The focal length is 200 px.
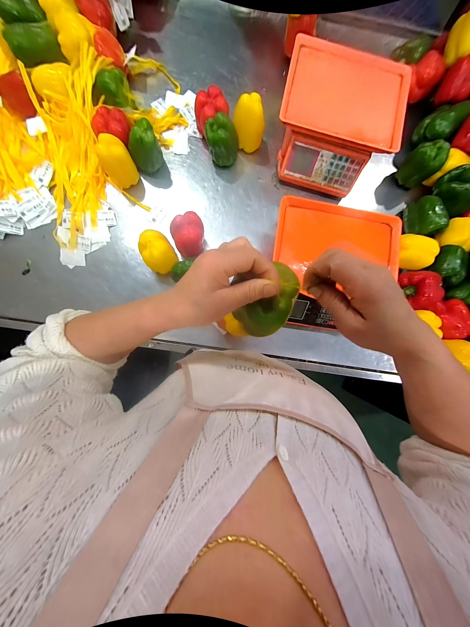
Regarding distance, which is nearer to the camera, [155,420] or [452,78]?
[155,420]

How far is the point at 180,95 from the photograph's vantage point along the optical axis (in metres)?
0.579

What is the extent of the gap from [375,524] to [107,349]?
0.998 ft

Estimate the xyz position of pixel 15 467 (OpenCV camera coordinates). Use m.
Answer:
(-0.151, 0.106, 0.136)

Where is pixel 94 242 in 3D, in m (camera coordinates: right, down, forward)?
(-0.377, -0.188, 0.528)

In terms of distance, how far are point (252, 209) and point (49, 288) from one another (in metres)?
0.587

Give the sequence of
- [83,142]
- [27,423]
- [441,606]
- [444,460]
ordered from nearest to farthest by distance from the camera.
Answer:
[441,606], [27,423], [444,460], [83,142]

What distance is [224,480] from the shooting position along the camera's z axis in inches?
6.10

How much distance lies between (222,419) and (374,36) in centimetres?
117.2

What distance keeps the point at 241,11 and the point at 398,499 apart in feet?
3.789

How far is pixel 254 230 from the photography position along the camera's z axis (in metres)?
0.562

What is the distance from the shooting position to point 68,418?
0.183 metres

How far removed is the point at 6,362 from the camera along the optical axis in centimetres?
22.4

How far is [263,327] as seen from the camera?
10.87 inches

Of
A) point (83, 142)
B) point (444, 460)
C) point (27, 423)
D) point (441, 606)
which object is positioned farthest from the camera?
point (83, 142)

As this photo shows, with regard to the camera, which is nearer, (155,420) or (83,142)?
(155,420)

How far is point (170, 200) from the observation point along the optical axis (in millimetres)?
555

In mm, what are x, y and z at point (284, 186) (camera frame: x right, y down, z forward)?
(147, -378, 587)

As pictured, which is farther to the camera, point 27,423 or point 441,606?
point 27,423

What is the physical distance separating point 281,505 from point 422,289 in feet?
1.920

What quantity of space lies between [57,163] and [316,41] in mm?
713

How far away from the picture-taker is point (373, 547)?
5.46 inches

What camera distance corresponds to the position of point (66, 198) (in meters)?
0.523
